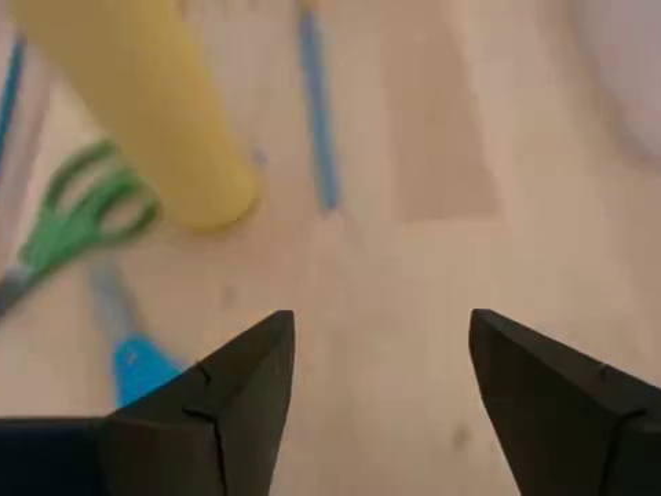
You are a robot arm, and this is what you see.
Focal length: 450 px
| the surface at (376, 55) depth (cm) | 25.4 |
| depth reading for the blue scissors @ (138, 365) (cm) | 18.8 |
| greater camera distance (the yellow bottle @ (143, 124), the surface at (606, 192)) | surface at (606, 192) |
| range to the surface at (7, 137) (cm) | 24.8 |
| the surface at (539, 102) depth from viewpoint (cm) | 23.2 |
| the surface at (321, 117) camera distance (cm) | 23.8 |
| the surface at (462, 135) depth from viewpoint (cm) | 22.7 |
